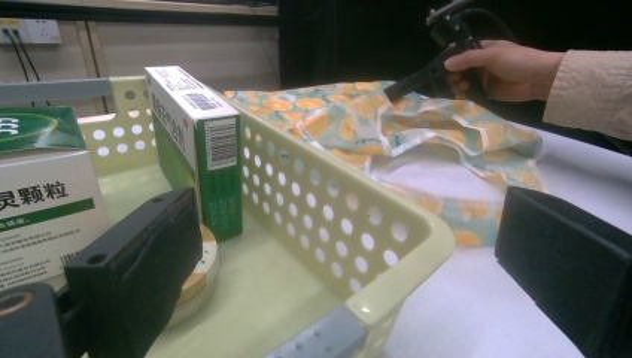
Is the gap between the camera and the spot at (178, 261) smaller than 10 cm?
Yes.
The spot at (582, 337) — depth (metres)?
0.066 m.
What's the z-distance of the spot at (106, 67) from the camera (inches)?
51.1 in.
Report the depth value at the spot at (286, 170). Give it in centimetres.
20.5 cm.
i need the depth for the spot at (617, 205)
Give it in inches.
13.1 in.
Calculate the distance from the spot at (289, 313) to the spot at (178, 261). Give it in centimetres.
11.7 cm.
